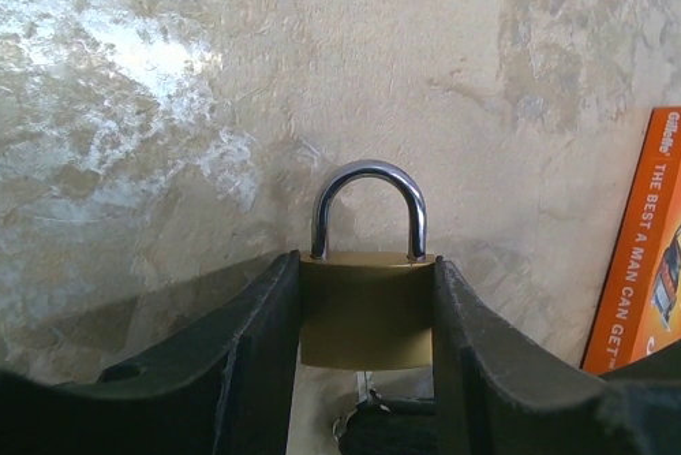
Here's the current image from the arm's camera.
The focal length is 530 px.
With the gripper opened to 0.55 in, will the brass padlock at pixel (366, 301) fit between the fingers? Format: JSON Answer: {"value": false}
